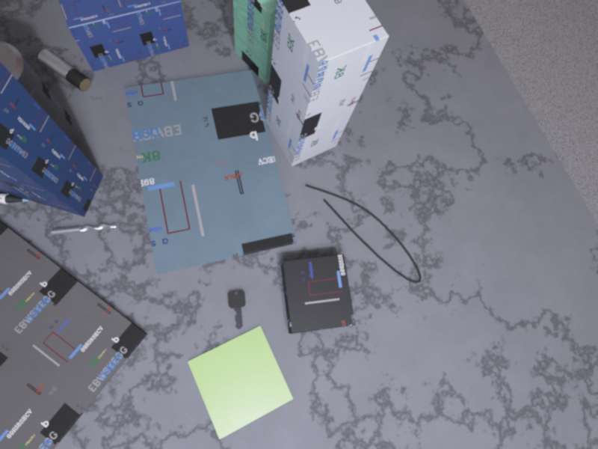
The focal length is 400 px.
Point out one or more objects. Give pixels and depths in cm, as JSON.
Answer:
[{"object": "tile", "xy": [240, 382], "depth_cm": 44.1}, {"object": "key", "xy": [237, 304], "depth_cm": 46.1}, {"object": "box", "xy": [125, 29], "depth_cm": 47.6}]

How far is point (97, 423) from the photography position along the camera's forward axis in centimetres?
41.6

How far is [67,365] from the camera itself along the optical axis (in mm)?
418

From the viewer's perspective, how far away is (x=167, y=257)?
45.8 cm

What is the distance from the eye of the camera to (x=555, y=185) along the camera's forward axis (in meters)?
0.561

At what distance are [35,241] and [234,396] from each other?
28.2 centimetres

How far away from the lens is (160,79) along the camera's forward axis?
0.527 metres

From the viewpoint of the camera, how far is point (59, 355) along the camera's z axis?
419mm

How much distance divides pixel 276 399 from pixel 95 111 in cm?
40.9

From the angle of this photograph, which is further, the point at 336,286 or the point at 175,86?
the point at 175,86

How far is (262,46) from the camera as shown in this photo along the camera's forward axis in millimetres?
483

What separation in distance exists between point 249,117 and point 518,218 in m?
0.381

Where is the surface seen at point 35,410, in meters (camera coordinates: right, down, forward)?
(-0.264, 0.186, 0.404)

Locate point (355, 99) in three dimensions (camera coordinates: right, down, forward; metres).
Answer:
(0.059, -0.131, 0.424)

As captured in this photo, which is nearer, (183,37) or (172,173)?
(172,173)

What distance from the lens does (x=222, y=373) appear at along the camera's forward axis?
17.38 inches

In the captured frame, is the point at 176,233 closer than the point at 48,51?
Yes

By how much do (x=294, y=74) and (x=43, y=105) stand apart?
0.851ft
